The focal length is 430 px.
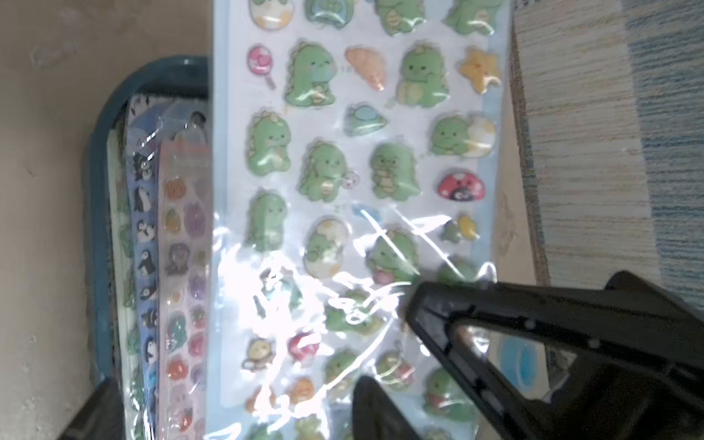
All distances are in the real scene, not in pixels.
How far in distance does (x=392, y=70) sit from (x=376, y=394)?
0.10 meters

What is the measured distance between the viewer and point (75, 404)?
8.09 inches

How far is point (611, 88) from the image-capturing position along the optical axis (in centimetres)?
57.0

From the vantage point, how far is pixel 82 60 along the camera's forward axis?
19.7 centimetres

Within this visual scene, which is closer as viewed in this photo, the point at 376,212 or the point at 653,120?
the point at 376,212

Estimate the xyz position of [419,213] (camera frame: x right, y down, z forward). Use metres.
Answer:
(0.021, -0.003, 0.161)

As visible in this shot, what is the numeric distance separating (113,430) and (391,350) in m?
0.11

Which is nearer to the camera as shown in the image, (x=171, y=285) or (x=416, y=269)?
(x=416, y=269)

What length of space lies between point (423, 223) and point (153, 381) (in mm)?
141

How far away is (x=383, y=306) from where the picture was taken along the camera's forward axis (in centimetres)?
16.3

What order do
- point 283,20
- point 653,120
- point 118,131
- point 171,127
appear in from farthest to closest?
point 653,120 > point 171,127 > point 118,131 > point 283,20

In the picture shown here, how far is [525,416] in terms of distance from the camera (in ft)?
0.55

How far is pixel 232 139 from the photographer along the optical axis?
127mm

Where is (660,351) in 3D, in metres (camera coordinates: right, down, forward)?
(0.085, 0.033, 0.158)

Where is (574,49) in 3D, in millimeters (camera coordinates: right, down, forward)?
(260, -199, 581)

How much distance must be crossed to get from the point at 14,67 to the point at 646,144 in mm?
620

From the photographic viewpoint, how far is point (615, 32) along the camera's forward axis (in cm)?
55.6

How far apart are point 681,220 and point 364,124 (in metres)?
0.53

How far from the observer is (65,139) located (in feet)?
0.63

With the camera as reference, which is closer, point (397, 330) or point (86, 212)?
point (397, 330)

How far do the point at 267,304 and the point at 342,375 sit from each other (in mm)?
39

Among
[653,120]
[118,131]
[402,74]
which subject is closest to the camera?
[402,74]

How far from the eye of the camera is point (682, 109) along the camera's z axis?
21.33 inches
